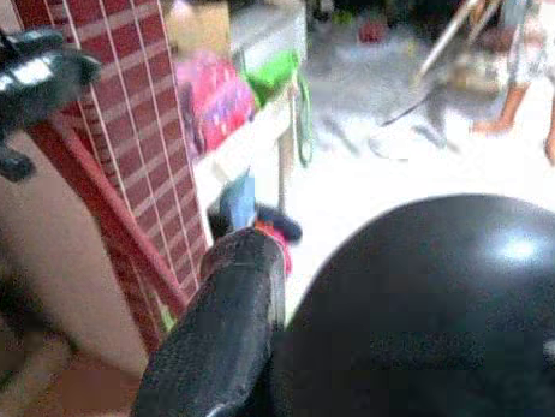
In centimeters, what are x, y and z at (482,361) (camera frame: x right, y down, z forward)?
(2.5, 1.9, 5.8)

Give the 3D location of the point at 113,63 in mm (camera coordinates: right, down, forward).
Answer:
(-204, -181, 623)

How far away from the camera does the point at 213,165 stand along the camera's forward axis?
3.203 feet

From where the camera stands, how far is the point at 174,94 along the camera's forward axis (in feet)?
2.48

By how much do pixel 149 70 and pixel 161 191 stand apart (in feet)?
0.60

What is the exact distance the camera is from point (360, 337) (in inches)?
2.51

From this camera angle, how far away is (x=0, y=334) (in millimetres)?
941

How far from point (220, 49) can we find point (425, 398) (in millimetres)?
1159

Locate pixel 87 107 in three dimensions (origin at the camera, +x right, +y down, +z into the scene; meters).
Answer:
(-0.228, -0.121, 0.599)

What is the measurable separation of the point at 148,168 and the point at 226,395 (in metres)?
0.70

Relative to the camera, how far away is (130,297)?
0.82m

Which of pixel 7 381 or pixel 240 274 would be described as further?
pixel 7 381

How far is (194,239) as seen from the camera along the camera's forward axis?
0.88 m

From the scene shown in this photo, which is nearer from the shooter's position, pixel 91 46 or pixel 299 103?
pixel 91 46

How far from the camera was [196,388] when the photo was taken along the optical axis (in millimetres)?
60

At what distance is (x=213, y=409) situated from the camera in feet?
0.19

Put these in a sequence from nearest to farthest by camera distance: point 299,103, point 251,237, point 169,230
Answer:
point 251,237 < point 169,230 < point 299,103

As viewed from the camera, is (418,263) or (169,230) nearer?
(418,263)

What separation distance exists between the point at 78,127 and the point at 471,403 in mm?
619

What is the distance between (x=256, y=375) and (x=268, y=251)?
0.03 meters

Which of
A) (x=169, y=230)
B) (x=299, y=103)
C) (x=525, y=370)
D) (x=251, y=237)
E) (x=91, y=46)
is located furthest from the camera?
(x=299, y=103)

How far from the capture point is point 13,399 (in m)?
0.96
